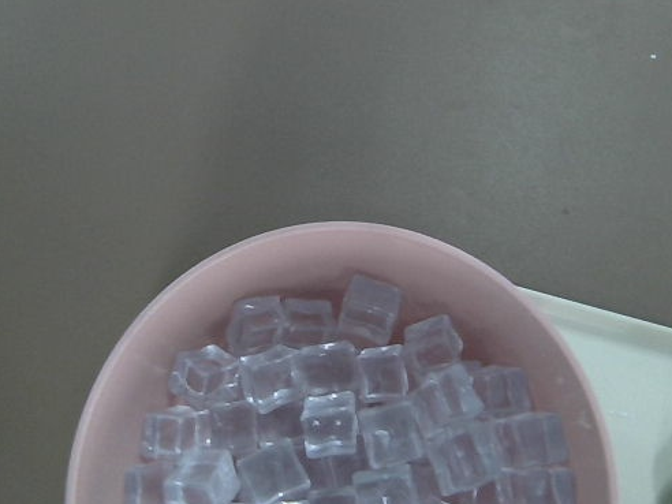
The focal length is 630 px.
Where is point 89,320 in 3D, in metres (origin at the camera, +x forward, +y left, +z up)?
(0.344, 0.136, -0.038)

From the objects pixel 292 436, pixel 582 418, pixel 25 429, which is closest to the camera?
pixel 582 418

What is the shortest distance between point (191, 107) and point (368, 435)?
22.6cm

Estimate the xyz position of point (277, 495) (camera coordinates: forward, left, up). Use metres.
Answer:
(0.269, 0.025, -0.105)

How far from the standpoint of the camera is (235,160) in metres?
0.374

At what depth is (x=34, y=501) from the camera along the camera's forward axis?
0.315 meters

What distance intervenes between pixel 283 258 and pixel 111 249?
0.434ft

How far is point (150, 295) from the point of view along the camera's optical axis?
0.349m

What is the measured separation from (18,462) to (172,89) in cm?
22.9

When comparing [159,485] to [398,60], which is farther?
[398,60]

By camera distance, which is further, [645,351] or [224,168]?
[224,168]

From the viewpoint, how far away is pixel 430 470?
0.269 meters

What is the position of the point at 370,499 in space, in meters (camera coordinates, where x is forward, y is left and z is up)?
(0.267, -0.015, -0.105)

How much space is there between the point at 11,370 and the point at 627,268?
1.122 ft

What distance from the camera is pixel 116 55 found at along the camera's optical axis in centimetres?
39.7

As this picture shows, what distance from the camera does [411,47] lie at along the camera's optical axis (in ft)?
1.309

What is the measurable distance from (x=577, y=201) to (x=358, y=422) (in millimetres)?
188

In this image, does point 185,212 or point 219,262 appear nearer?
point 219,262

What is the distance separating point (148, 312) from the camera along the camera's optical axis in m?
0.257

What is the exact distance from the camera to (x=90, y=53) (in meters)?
0.397

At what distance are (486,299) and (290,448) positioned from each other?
0.353 ft

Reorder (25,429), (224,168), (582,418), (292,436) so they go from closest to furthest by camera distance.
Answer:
(582,418) < (292,436) < (25,429) < (224,168)

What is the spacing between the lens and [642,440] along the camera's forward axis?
1.058 ft
